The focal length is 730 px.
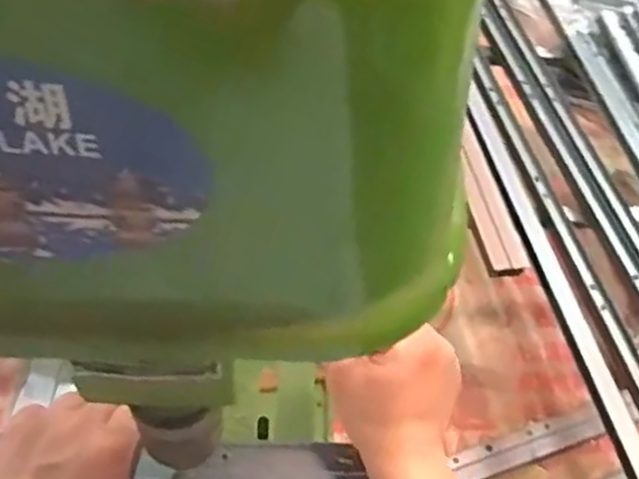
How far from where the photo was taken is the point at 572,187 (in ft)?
2.68

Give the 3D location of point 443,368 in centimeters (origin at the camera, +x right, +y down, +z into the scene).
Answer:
(8.0, 8.3, 47.6)

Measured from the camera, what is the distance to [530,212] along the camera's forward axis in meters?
0.77

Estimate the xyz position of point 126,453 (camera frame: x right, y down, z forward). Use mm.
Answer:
(-129, 143, 490)

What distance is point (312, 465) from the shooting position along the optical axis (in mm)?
505

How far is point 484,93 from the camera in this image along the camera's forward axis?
84.9 centimetres

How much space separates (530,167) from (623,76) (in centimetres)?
22.4

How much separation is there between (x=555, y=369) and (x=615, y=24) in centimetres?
44.1

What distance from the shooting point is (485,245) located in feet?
2.45

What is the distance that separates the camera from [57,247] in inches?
5.71

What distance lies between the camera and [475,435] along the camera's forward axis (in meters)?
0.83

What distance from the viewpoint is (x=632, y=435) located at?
633 millimetres

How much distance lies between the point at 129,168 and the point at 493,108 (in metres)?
0.75

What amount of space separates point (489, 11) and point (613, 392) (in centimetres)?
49.5

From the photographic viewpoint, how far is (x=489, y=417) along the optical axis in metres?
0.84

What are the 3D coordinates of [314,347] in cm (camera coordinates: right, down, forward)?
(-0.1, 2.4, 16.6)

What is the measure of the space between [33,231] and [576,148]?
0.76 meters
